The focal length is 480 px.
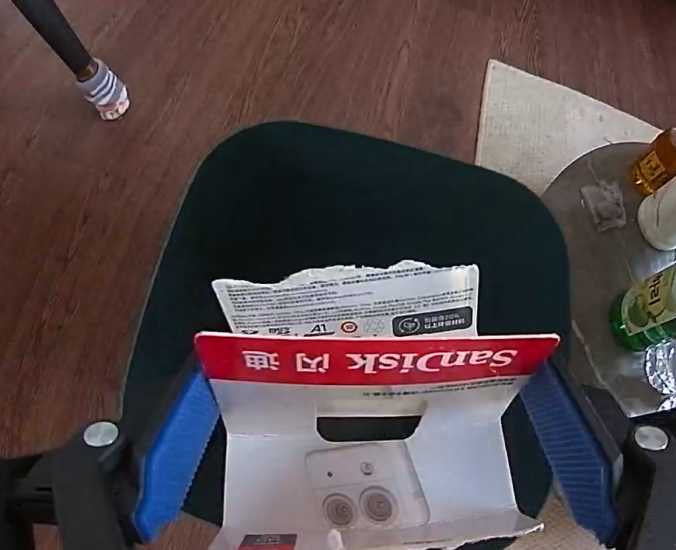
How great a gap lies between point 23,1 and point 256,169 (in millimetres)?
356

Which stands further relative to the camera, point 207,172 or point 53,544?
point 53,544

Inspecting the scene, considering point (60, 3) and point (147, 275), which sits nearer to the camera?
point (147, 275)

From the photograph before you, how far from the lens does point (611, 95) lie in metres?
0.68

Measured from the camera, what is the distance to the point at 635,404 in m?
0.38

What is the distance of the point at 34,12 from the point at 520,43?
0.72m

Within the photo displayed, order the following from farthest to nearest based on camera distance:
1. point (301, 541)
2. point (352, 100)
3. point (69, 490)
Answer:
1. point (352, 100)
2. point (301, 541)
3. point (69, 490)

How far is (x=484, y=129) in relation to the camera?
622 millimetres

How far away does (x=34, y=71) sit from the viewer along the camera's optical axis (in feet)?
1.94

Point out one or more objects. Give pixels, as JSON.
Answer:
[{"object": "open dark bin", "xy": [347, 197]}]

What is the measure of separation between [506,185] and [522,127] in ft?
1.41

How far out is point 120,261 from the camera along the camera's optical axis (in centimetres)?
51.9

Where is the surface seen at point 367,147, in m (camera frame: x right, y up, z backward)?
(0.017, 0.074, -0.270)

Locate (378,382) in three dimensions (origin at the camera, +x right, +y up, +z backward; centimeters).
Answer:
(0.9, -2.5, -10.8)

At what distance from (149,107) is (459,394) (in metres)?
0.61

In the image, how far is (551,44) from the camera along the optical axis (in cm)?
70.4

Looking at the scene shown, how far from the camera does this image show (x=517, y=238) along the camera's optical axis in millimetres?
271

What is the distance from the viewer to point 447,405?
116 mm
